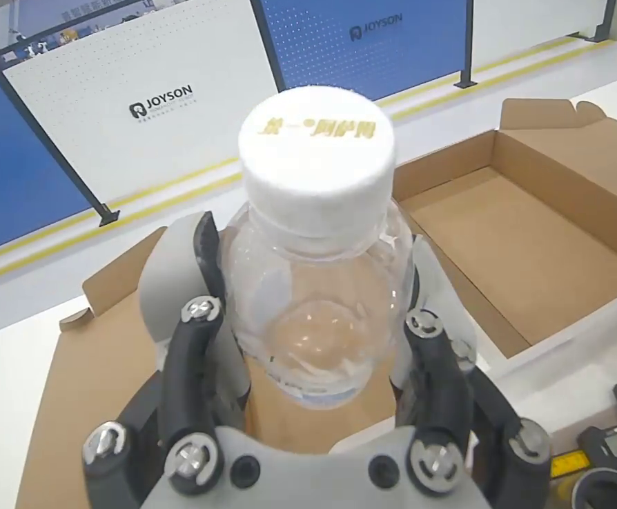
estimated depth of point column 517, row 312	36.1 centimetres
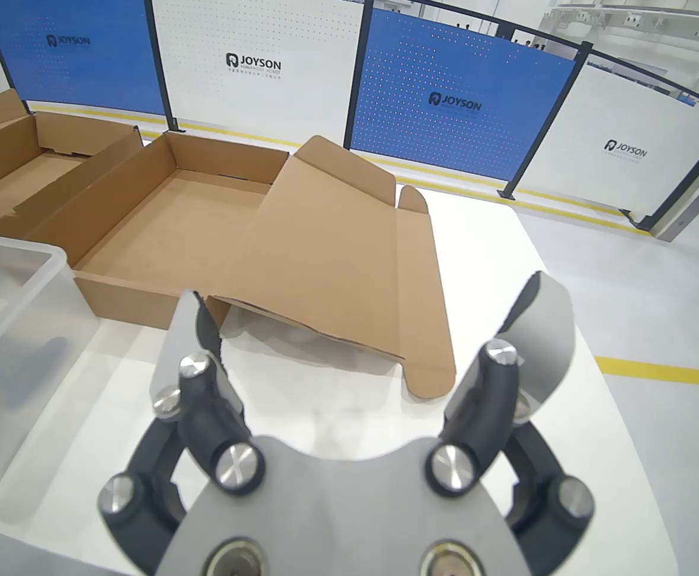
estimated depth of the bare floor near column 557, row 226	219.8 centimetres
